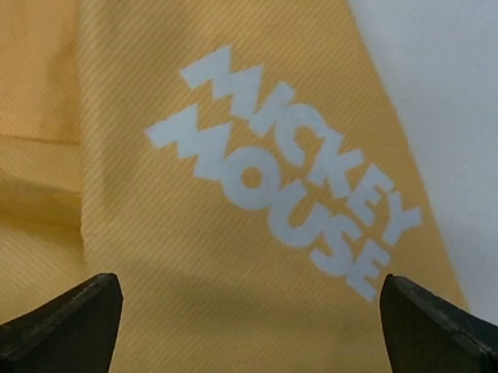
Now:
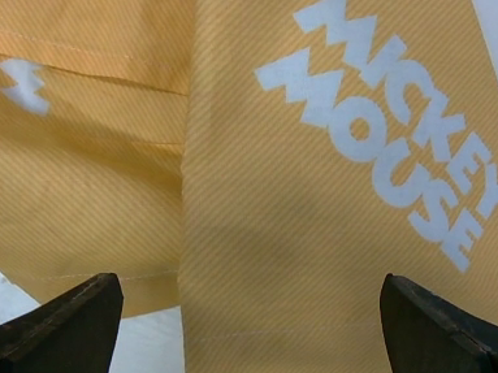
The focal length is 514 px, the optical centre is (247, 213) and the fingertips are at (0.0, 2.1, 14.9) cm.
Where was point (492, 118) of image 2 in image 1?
[391, 148]
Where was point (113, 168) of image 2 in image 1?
[26, 230]
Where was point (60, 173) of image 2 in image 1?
out of view
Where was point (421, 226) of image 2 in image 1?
[324, 263]
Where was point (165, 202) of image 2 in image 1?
[77, 259]
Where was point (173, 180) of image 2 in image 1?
[80, 239]
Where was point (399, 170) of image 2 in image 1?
[297, 212]
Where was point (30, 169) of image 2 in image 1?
out of view
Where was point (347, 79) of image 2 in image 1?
[236, 131]
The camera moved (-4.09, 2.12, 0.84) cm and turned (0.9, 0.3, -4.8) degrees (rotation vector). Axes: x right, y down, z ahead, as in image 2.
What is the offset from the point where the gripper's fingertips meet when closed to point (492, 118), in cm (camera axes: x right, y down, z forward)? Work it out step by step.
Match in image 1: (391, 148)
Lens distortion: small
Corrected for the turn = (391, 148) rotated by (-0.9, -0.3, 4.8) degrees = (392, 168)
Shift in x = 392 - 492 = -100 px
Pixels from centre = 392 - 247 = 145 px
Depth = (focal length · move right - pixels from centre · move ahead) / shift = (514 · (-4.09) - 145 · 0.84) / (-100) = (-2102.26 - 121.8) / (-100) = -2224.06 / (-100) = 22.2 cm
Right of the camera = (x - centre x) · depth / focal length = (492 - 247) · 22.2 / 514 = 10.6 cm
Down from the camera = (y - centre y) · depth / focal length = (118 - 213) · 22.2 / 514 = -4.1 cm
Offset = (right, down, depth) - fingertips = (10.6, -4.1, 22.2) - (0.0, 2.1, 14.9) = (10.6, -6.2, 7.3) cm
Between the fingers? no
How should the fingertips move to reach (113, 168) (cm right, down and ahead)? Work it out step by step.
Match in image 1: (26, 230)
Lens distortion: small
Corrected for the turn = (26, 230) rotated by (-0.9, -0.3, 4.8) degrees = (22, 219)
Shift in x = 22 - 113 = -91 px
Pixels from centre = 22 - 247 = -225 px
Depth = (focal length · move right - pixels from centre · move ahead) / shift = (514 · (-4.09) - (-225) · 0.84) / (-91) = (-2102.26 - (-189)) / (-91) = -1913.26 / (-91) = 21.0 cm
Right of the camera = (x - centre x) · depth / focal length = (113 - 247) · 21.0 / 514 = -5.5 cm
Down from the camera = (y - centre y) · depth / focal length = (168 - 213) · 21.0 / 514 = -1.8 cm
Offset = (right, down, depth) - fingertips = (-5.5, -1.8, 21.0) - (0.0, 2.1, 14.9) = (-5.5, -3.9, 6.1) cm
Between the fingers? no
